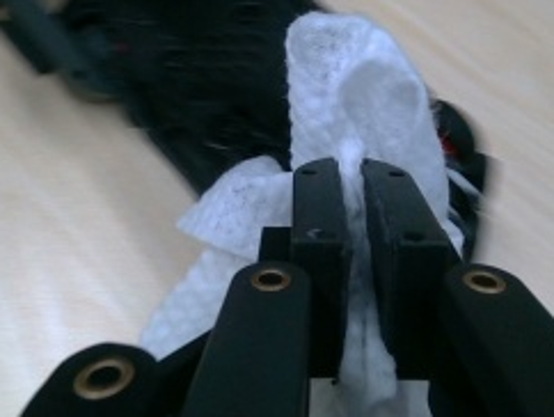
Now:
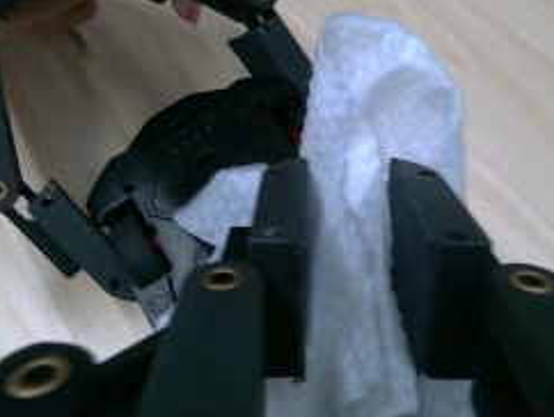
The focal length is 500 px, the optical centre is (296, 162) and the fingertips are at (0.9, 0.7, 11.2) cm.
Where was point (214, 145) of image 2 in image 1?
out of view
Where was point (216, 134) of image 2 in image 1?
out of view
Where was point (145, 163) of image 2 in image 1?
out of view
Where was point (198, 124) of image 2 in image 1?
out of view
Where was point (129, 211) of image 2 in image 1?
[96, 22]
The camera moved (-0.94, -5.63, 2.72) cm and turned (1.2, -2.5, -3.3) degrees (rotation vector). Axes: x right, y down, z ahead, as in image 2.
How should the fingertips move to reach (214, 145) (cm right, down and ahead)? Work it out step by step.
Same point in image 1: out of view, so can't triangulate
Depth by eye ≈ 14.1 cm
Right of the camera = (x - centre x) · depth / focal length = (214 - 296) · 14.1 / 500 = -2.3 cm
Down from the camera = (y - centre y) · depth / focal length = (145 - 162) · 14.1 / 500 = -0.5 cm
Offset = (right, down, depth) - fingertips = (-2.3, -0.5, 14.1) - (0.9, 0.7, 11.2) = (-3.2, -1.2, 2.9) cm
Between the fingers? no
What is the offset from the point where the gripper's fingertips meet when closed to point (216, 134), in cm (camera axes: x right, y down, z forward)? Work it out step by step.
Same point in image 1: out of view, so can't triangulate
Depth by eye ≈ 14.3 cm
Right of the camera = (x - centre x) · depth / focal length = (216 - 296) · 14.3 / 500 = -2.3 cm
Down from the camera = (y - centre y) · depth / focal length = (134 - 162) · 14.3 / 500 = -0.8 cm
Offset = (right, down, depth) - fingertips = (-2.3, -0.8, 14.3) - (0.9, 0.7, 11.2) = (-3.2, -1.5, 3.1) cm
Between the fingers? no
